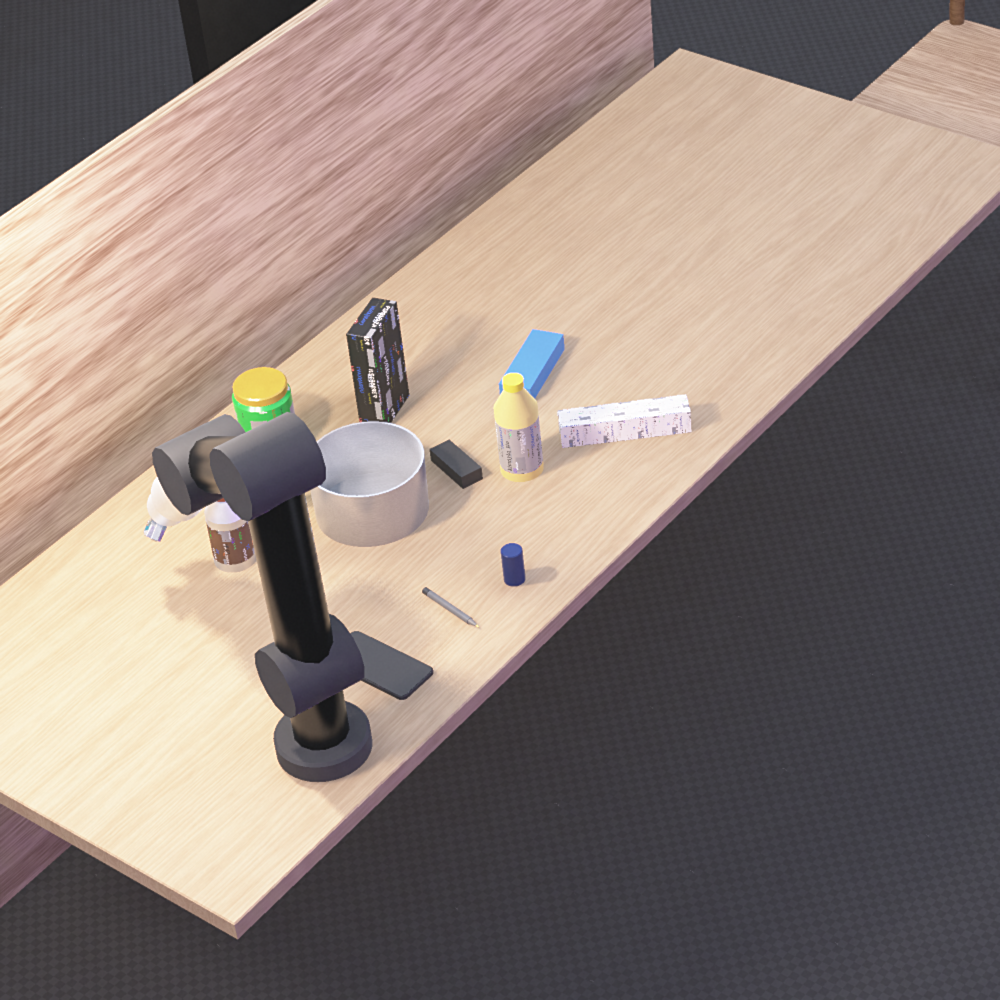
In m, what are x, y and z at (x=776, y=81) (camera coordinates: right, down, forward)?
(0.481, -0.728, 4.712)

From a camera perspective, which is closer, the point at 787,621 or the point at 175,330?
the point at 175,330

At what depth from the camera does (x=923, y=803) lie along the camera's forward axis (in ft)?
13.862

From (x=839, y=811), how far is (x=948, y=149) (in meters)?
1.124

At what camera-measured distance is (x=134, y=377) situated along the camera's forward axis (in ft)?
13.253

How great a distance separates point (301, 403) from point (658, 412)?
557mm

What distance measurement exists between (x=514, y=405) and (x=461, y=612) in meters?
0.331

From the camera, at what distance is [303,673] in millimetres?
3396

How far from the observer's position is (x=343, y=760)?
348.3 centimetres

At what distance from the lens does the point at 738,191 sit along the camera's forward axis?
446.1 centimetres

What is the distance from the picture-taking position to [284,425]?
3.239 metres

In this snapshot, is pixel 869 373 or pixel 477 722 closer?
pixel 477 722

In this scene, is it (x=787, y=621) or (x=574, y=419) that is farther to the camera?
(x=787, y=621)

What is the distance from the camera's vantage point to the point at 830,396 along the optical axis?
5027 millimetres

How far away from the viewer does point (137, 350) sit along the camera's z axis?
13.200 feet

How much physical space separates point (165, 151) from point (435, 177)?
0.677m

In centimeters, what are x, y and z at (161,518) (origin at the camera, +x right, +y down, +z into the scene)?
(-45.5, 2.5, 364.2)
